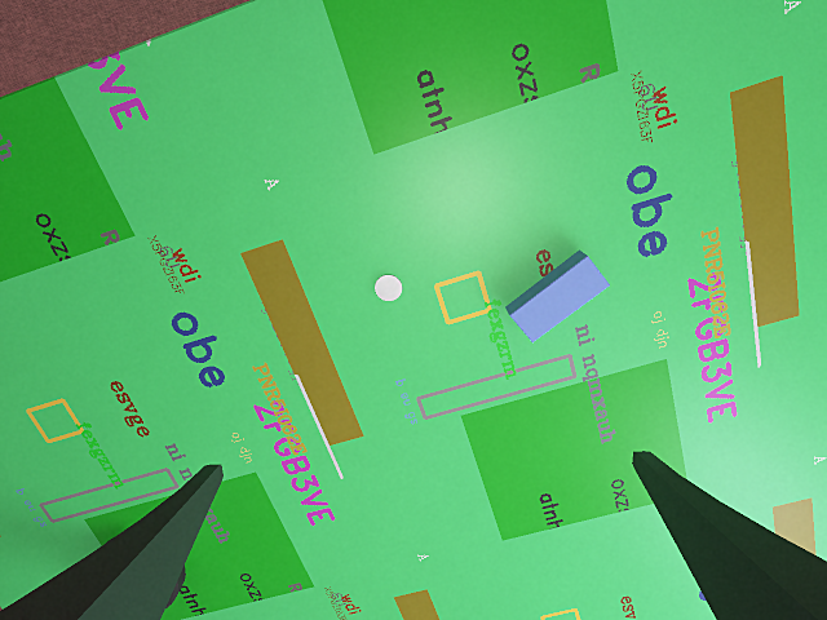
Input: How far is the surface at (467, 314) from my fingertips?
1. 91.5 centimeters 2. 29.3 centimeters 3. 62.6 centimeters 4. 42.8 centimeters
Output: 2
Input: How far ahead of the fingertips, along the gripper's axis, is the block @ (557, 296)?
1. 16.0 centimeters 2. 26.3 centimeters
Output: 2
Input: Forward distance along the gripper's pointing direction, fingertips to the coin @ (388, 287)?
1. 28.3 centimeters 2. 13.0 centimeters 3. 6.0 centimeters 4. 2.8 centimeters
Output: 1
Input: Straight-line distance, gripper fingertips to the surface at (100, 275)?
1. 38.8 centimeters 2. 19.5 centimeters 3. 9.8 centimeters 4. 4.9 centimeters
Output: 1
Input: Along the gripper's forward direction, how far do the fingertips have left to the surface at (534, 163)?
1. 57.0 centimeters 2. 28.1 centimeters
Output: 2
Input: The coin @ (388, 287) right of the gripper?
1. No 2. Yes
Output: 1
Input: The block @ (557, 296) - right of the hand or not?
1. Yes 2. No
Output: 1
